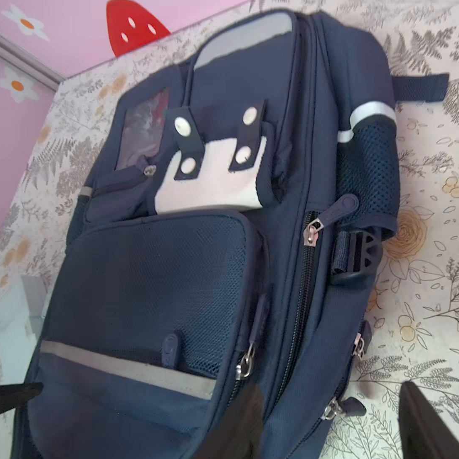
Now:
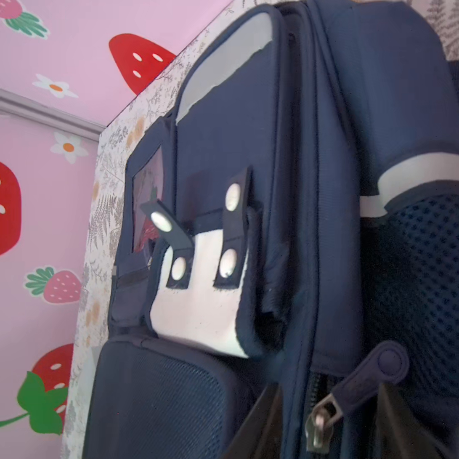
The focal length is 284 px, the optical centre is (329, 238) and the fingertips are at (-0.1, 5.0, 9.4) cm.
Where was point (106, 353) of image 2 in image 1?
[86, 242]
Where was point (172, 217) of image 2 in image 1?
[194, 124]
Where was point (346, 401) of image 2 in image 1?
[325, 220]
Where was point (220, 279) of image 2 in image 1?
[236, 165]
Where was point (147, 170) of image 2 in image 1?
[147, 104]
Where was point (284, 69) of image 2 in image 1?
[297, 48]
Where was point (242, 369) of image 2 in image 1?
[250, 218]
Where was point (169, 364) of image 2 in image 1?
[183, 222]
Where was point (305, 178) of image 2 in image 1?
[304, 106]
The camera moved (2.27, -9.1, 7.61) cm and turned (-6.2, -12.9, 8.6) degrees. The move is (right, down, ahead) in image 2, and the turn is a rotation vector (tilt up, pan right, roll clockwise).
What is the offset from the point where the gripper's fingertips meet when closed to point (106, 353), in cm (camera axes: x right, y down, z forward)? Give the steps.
In image 1: (86, 242)
Lens distortion: small
With the camera's turn undone = (86, 242) rotated by (6.2, 12.9, -8.6) degrees = (181, 240)
Parallax in y = 240 - 353 = -113 px
Pixels from centre = 240 - 238 = 2 px
Depth = (focal length * move down - pixels from centre * move ahead) / parallax = (284 * (-9.1) - 2 * 7.61) / (-113) = (-2584.4 - 15.22) / (-113) = -2599.62 / (-113) = 23.0 cm
Right of the camera ≈ -18.2 cm
Down from the camera ≈ 8.8 cm
From the fingertips = (right, down, depth) - fingertips = (-18.2, 8.8, 23.0) - (-0.1, 5.0, 9.4) = (-18.1, 3.8, 13.6) cm
Between the fingers? no
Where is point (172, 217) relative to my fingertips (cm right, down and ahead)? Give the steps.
In image 1: (194, 124)
Lens distortion: small, but non-square pixels can throw off triangulation
Depth by eye ≈ 17.2 cm
Right of the camera = (x - centre x) * depth / focal length = (172 - 329) * 17.2 / 284 = -9.5 cm
Down from the camera = (y - centre y) * depth / focal length = (217 - 238) * 17.2 / 284 = -1.3 cm
From the fingertips = (right, down, depth) - fingertips = (-9.5, -1.3, 17.2) - (-0.1, 5.0, 9.4) = (-9.4, -6.3, 7.8) cm
Between the fingers? no
